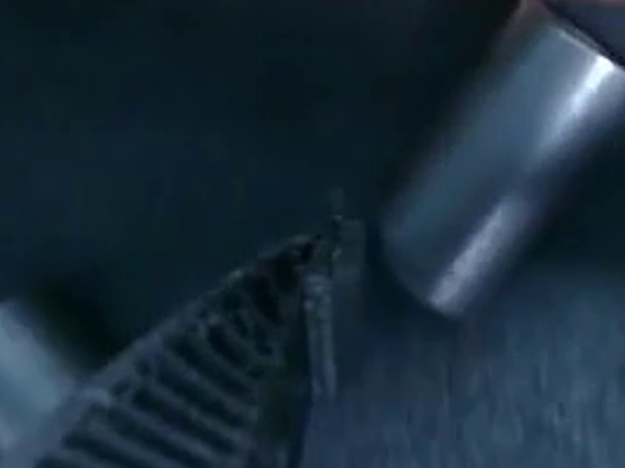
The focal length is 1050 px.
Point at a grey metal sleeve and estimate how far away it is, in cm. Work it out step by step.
Location: (551, 97)
Opposite edges: (400, 282), (591, 41)
Size in pixels = √((591 − 400)² + (282 − 41)²) = 308 px
True size ≈ 3.7 cm
Depth = focal length × true size / size in pixels = 1050 × 3.7 / 308 = 12.6 cm
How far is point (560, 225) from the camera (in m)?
0.13
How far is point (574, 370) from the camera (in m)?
0.13
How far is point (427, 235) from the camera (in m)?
0.12
